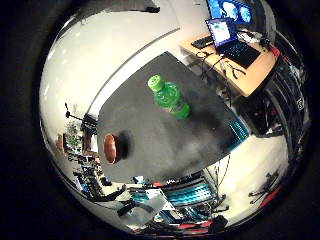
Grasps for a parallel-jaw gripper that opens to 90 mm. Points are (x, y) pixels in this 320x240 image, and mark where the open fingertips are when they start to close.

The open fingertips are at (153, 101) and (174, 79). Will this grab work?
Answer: Yes

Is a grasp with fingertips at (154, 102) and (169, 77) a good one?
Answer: Yes

